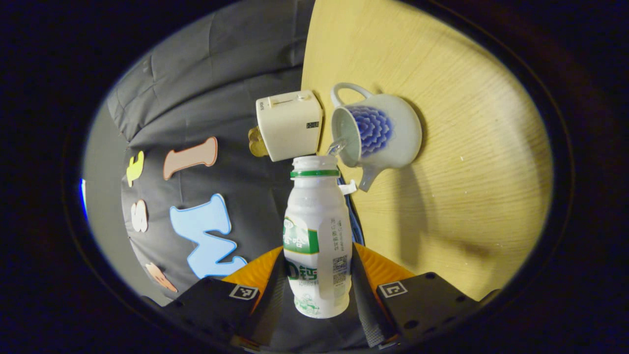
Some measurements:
Compare the depth of the white teapot seen at [381, 132] and point [277, 185]. Which is farther?
Point [277, 185].
When you look at this picture and think about how far things are from the camera, which would you say is nearer, point [430, 256] or point [275, 272]?
That's point [275, 272].
Let me know the depth of point [320, 106]. Measure in cm.
Around 37.5 centimeters.
How far is the white teapot seen at [381, 132] to point [320, 106]? Measure in cm.
Somewhere around 31.7 centimeters.
How far is point [216, 256] beyond point [436, 108] as seen from the camera? Measure in cm.
About 35.2 centimeters further away.
Need depth of point [207, 221] from the camera. Measure in cm.
Looks like 47.9 centimeters.
